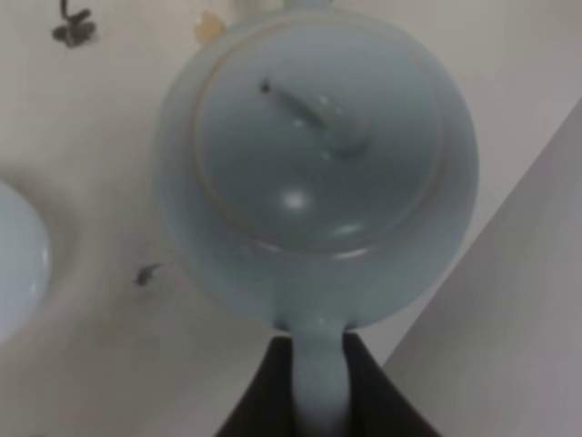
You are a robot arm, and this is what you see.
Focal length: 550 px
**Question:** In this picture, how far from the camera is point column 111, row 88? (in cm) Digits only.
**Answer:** 18

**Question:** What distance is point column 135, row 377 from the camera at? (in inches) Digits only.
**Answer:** 4

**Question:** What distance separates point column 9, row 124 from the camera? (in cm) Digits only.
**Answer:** 17

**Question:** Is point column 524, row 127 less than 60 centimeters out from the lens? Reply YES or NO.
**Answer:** YES

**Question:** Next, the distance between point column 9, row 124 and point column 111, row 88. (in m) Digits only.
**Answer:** 0.03

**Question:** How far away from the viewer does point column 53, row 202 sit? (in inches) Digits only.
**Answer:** 7

